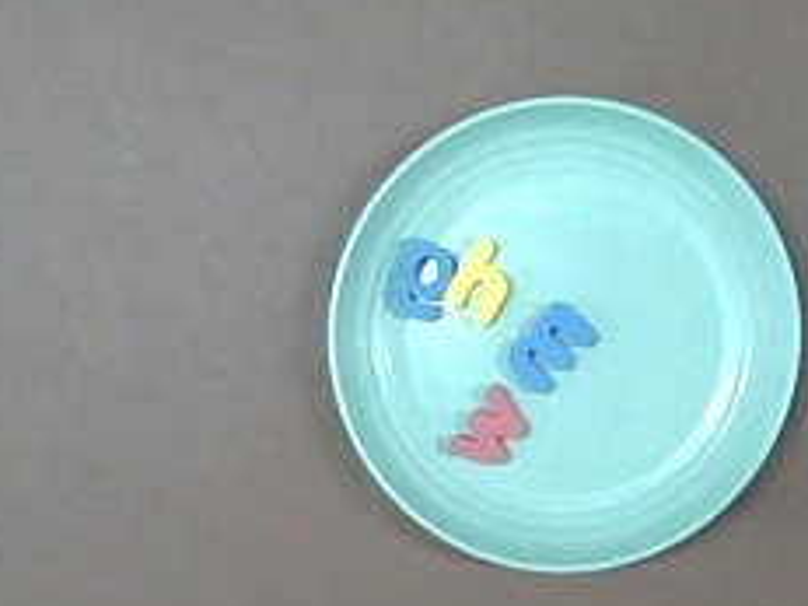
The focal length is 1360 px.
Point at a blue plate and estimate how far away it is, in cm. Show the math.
Pixel: (561, 292)
Endpoints: (564, 99), (564, 569)
Size in pixels = 569 - 99 = 470 px
Actual size ≈ 19.9 cm
Depth = focal length × actual size / size in pixels = 1360 × 19.9 / 470 = 57.6 cm
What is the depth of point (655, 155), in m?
0.572
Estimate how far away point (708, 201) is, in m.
0.573
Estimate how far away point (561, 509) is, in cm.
60.0
